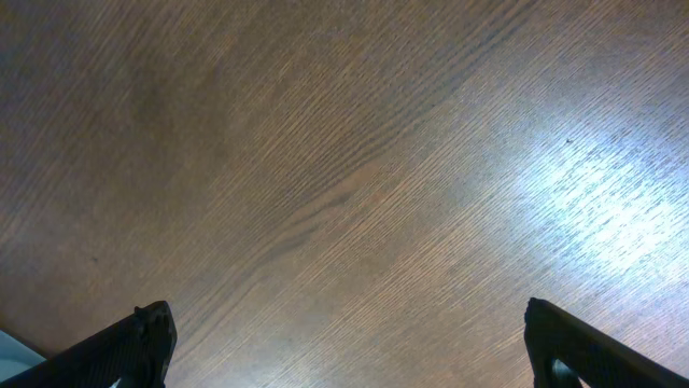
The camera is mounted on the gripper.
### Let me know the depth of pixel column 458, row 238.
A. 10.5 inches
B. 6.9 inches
A

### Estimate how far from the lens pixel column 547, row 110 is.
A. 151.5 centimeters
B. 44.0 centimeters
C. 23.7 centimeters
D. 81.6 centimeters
C

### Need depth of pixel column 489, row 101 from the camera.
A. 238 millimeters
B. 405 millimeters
A

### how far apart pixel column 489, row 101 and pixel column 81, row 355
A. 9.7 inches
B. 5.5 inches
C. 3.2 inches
A

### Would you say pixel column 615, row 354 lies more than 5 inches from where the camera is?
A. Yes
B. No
B

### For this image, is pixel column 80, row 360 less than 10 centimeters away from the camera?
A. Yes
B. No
A

